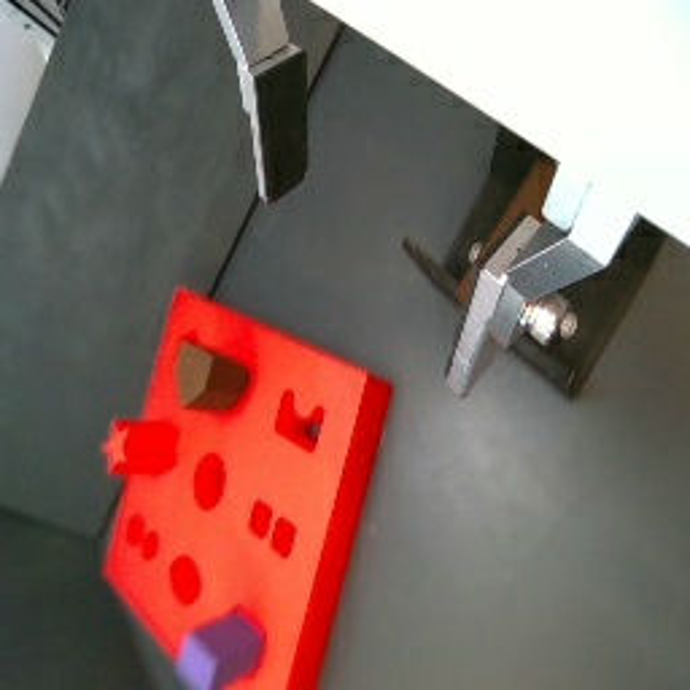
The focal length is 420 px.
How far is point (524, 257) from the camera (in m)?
0.094
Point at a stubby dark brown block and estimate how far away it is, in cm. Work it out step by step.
Pixel: (206, 378)
Endpoints: (176, 375), (249, 375)
Apparent span = 249 - 176 = 73 px
Real span ≈ 5.7 cm
Distance = focal length · real span / apparent span = 420 · 5.7 / 73 = 32.8 cm
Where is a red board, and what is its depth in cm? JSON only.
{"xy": [257, 510], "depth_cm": 35.0}
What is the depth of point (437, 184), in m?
0.355
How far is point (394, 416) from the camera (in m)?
0.347
